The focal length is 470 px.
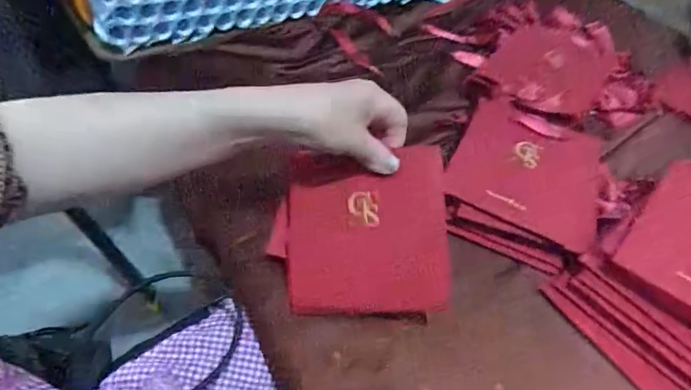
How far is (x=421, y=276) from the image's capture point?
491 mm

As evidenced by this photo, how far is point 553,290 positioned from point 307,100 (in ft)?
0.983

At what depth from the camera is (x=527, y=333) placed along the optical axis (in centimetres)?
43.9

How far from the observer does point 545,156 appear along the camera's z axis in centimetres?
51.4

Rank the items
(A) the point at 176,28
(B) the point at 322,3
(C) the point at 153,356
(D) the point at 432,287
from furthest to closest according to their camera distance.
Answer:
(B) the point at 322,3 → (A) the point at 176,28 → (D) the point at 432,287 → (C) the point at 153,356

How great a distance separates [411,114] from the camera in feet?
2.105

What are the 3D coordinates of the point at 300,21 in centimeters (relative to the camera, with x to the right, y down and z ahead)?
(-7.0, -27.1, 73.8)

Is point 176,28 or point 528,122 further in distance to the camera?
point 176,28

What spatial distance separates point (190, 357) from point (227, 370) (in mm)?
37

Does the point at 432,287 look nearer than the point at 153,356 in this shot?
No

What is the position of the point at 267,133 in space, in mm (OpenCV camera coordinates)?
(-60, -48, 366)

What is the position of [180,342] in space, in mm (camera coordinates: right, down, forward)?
(-154, 137, 442)

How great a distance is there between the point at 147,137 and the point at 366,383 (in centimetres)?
26.5

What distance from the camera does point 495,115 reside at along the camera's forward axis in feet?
1.767

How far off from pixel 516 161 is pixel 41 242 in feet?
3.048

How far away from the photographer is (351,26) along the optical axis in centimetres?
75.8

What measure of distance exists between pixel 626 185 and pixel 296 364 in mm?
433

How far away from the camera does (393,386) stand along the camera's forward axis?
0.395 m

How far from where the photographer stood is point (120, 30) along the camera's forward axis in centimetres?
62.6

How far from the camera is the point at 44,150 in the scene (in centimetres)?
36.1

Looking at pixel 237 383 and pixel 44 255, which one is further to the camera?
pixel 44 255

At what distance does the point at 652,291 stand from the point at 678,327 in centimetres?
3.6

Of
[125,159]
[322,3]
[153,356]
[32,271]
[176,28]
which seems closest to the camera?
[125,159]
